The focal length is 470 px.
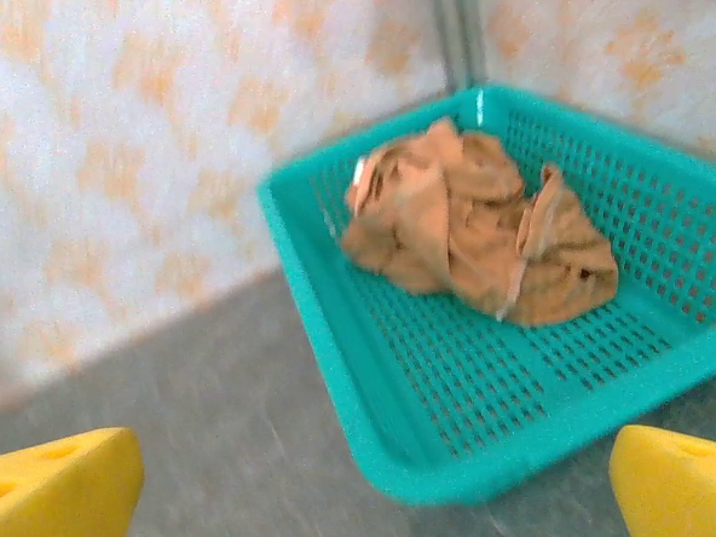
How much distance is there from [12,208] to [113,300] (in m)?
0.118

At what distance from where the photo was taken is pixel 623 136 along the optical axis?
0.319 metres

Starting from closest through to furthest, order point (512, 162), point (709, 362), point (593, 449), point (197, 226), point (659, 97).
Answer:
point (709, 362)
point (593, 449)
point (659, 97)
point (512, 162)
point (197, 226)

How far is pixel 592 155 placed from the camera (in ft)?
1.140

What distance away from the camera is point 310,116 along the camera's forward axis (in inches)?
18.12

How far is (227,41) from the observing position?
402 millimetres

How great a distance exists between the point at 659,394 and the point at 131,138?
0.421m

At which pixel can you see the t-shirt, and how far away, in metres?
(465, 221), 0.371 metres

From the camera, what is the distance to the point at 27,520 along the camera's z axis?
0.217 ft

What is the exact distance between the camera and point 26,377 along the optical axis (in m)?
0.477

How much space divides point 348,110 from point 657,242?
300 mm

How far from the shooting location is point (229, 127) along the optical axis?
43.8 cm

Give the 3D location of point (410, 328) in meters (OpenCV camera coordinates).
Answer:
(0.043, 0.049, 0.388)

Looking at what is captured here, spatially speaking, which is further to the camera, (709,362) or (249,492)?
(249,492)

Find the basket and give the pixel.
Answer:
[334, 300]

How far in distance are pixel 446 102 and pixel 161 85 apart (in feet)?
0.852

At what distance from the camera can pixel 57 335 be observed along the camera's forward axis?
1.539ft

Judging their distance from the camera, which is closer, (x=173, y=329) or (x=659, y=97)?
(x=659, y=97)

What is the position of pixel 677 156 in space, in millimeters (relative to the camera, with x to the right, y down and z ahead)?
(200, -70, 286)
